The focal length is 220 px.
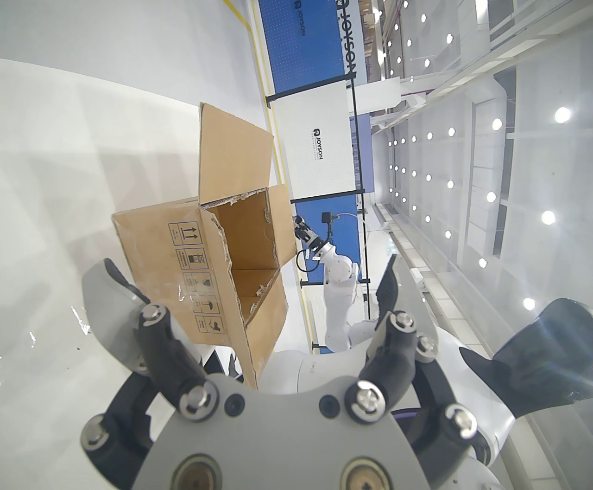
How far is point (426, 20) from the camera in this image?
186.29 inches

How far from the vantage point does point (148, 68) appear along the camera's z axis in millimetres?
1155

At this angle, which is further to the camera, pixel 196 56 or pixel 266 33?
pixel 266 33

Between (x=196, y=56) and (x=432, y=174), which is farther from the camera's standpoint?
(x=432, y=174)

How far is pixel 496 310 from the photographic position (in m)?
4.469

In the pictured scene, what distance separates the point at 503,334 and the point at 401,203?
15.444 feet

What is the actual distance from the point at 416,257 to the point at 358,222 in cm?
453.9

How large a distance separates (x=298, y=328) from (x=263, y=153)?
3566 millimetres

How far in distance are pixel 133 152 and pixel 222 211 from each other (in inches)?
10.36

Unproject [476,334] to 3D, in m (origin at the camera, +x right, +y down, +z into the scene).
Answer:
(4.363, 1.926, 4.756)

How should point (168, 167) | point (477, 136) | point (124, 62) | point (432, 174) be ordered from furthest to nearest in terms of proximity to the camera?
point (432, 174) > point (477, 136) > point (124, 62) > point (168, 167)

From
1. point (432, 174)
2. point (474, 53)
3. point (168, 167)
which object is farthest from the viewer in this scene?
point (432, 174)

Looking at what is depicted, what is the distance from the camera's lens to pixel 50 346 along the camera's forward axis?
0.799 ft

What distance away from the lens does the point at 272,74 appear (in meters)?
2.770

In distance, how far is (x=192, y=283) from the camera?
33.3 centimetres

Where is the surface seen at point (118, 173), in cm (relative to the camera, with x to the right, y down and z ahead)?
(-26.6, -12.2, 34.7)

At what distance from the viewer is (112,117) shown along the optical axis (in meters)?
0.338

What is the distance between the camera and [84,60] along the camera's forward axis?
833 millimetres

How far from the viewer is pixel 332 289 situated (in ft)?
2.470

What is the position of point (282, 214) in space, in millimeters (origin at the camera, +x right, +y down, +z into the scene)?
(-1, -101, 642)

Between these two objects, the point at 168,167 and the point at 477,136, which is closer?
the point at 168,167

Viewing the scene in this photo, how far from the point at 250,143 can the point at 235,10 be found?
2.983 metres

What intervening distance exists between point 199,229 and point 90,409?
28.7cm
